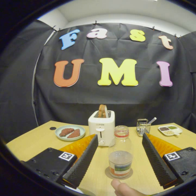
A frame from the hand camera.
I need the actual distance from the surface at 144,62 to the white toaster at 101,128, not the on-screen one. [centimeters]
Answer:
74.7 centimeters or so.
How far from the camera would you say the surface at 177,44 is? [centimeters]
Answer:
61.1 centimeters or so.
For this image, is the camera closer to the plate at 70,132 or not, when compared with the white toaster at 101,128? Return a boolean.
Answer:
false
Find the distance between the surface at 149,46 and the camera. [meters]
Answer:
Estimated at 0.694 meters.
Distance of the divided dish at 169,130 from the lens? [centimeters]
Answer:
About 41.8 centimeters.
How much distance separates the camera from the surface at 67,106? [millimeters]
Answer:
Close to 765 millimeters.
